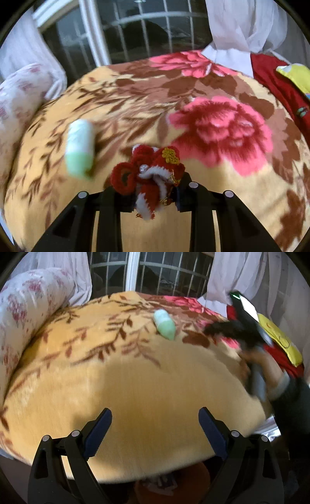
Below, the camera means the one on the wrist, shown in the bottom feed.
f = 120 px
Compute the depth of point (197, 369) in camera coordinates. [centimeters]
Maybe 20.5 centimeters.

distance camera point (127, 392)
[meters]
Depth: 0.151 meters.

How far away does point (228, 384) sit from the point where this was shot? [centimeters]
I'd say 18.5 centimeters.

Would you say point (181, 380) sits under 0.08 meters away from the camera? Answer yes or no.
No

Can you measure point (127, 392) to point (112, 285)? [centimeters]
roughly 74.0 centimeters

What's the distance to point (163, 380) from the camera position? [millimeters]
It's roughly 171 millimeters from the lens.

